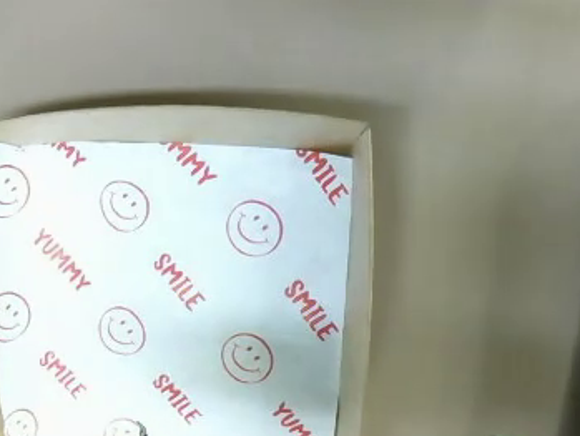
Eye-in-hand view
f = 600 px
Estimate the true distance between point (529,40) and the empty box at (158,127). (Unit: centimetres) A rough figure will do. Approximately 11 centimetres.
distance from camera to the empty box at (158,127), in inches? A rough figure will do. Approximately 7 inches.
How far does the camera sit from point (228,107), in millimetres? Approximately 180 millimetres.
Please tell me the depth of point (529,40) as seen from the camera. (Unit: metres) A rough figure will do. Approximately 0.16 metres.
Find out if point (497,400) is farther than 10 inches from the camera Nope.
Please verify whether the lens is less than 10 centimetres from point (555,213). Nope.
